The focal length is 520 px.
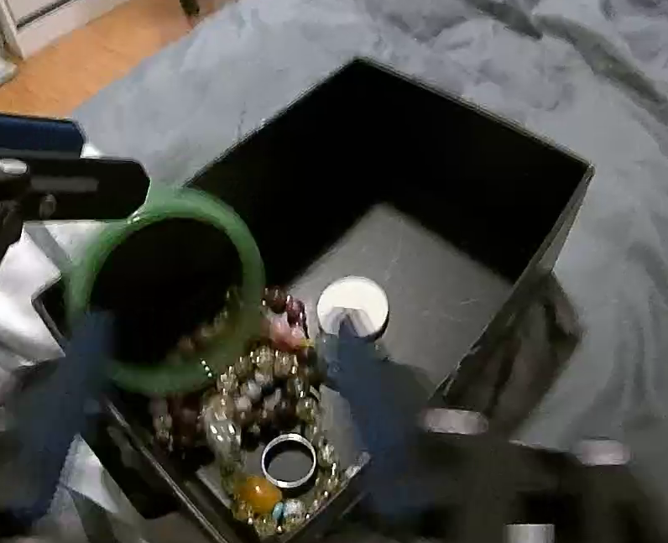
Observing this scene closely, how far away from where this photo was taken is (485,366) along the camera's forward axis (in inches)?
8.15

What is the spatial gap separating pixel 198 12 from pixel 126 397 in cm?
172.2

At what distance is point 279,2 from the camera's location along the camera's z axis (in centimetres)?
30.3

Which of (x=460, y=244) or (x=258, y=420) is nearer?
(x=258, y=420)

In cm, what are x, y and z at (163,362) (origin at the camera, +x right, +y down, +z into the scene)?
(-6.7, 3.8, 20.0)

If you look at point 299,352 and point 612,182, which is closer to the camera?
point 299,352

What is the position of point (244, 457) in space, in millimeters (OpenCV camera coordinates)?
(-30, 70, 182)

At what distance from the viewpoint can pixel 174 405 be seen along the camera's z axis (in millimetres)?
191

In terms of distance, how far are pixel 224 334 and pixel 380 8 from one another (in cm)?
23.5

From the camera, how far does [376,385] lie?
0.103 meters

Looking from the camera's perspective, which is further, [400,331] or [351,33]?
[351,33]

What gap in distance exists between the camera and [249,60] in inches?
10.55

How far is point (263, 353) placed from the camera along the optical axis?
0.200 m

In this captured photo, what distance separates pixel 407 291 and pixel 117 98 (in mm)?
182

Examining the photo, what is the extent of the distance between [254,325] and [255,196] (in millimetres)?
52

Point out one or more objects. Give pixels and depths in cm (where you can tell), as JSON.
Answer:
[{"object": "bangle", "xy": [165, 290]}, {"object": "plain silver metal ring", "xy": [288, 461]}, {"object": "small white round disc", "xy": [353, 304], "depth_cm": 22.1}]

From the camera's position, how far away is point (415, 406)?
96 mm

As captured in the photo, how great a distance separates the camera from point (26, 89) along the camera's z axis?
1412mm
